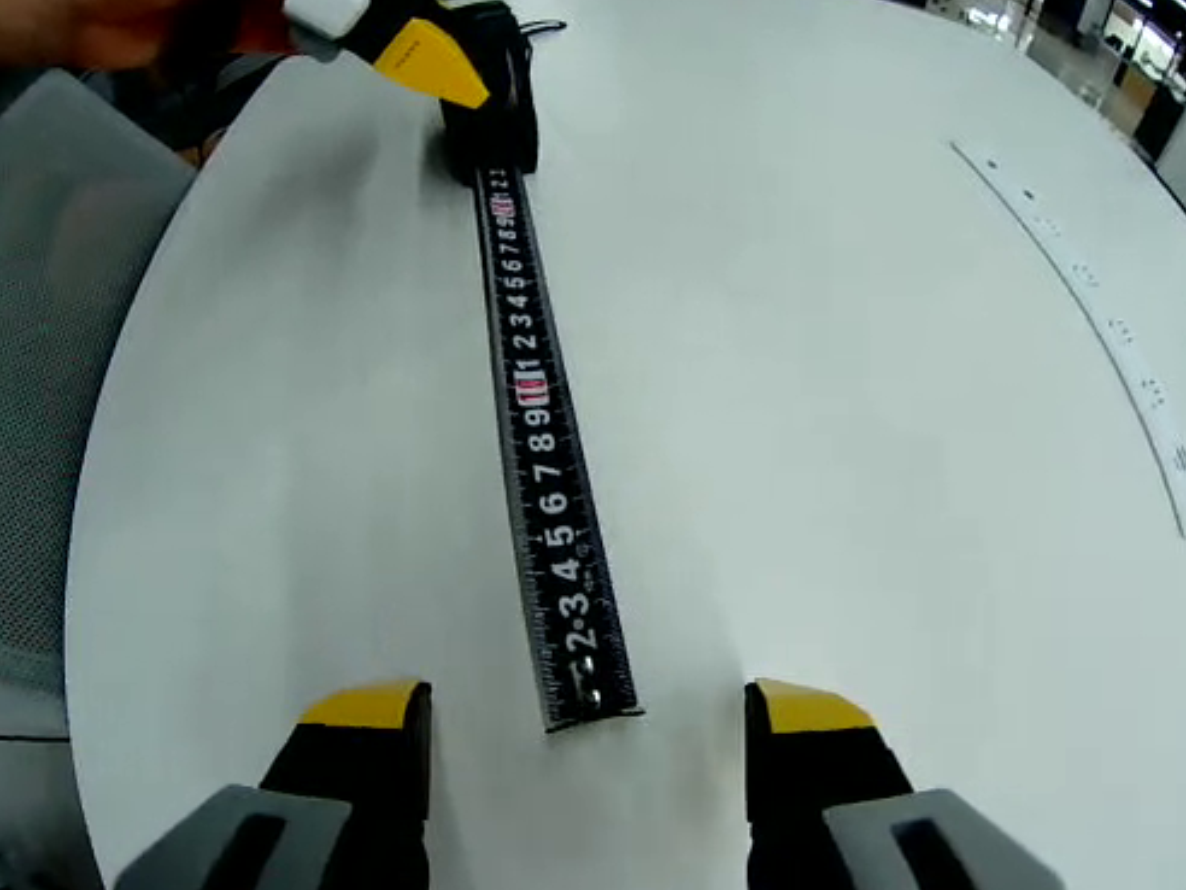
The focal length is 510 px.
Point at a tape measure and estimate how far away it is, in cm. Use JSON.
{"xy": [558, 541], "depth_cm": 14.2}
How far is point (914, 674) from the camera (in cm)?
12.8
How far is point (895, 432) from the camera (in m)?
0.162
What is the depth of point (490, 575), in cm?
15.4
